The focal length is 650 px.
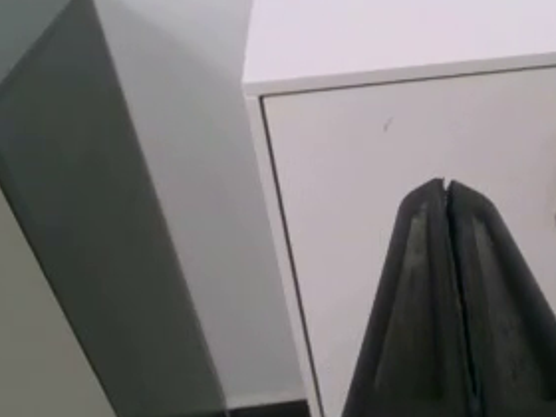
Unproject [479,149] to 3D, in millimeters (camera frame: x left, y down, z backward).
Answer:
(-166, -49, -513)

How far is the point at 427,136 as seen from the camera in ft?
1.66

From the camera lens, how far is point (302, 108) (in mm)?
497

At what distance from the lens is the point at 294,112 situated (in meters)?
0.50

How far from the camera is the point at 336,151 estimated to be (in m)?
0.52

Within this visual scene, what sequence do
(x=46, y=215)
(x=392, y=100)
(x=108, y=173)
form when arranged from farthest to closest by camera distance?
(x=108, y=173)
(x=46, y=215)
(x=392, y=100)

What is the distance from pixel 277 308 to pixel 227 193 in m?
0.22

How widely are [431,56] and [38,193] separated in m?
0.35

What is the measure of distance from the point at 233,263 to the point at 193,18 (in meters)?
0.36

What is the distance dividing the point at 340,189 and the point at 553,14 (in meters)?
0.23

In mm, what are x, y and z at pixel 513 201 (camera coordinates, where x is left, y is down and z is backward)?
(-206, -7, -541)

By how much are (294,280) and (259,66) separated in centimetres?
20.0

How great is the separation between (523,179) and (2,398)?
1.810 ft

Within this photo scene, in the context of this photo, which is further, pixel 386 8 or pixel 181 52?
pixel 181 52

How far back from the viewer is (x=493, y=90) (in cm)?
48.3

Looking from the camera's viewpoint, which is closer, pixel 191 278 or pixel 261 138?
pixel 261 138

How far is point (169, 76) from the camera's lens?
31.90 inches

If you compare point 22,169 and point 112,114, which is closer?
point 22,169

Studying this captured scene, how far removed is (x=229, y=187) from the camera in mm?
900

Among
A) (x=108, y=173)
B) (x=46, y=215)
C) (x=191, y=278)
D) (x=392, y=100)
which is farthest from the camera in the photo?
(x=191, y=278)

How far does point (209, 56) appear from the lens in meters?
0.79

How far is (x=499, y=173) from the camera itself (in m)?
0.53

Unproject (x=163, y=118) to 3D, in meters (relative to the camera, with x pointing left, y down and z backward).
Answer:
(0.136, -0.112, -0.843)
